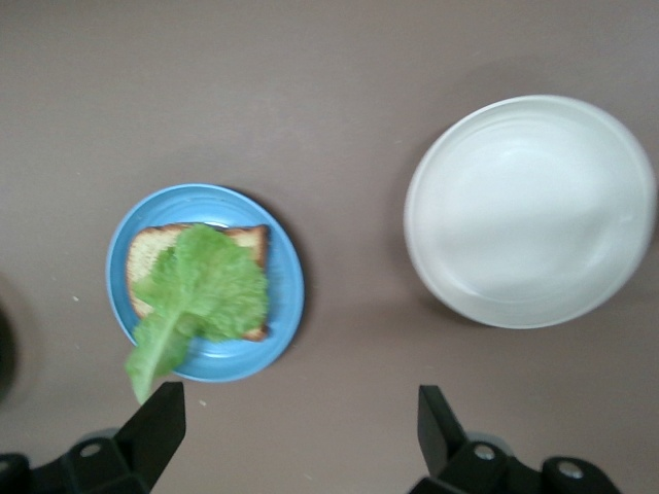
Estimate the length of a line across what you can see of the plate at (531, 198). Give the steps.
Physical size ~ 19.7 cm
Edges: (530, 96), (530, 327)
Apparent size = 327 - 96 = 231 px
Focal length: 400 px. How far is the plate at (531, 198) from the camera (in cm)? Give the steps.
Depth = focal length * physical size / apparent size = 400 * 19.7 / 231 = 34.1 cm
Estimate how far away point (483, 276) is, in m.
0.36
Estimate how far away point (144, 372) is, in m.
0.36
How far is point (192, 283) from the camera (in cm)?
36.0
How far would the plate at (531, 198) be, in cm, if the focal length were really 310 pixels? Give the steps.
Depth = focal length * physical size / apparent size = 310 * 19.7 / 231 = 26.4 cm
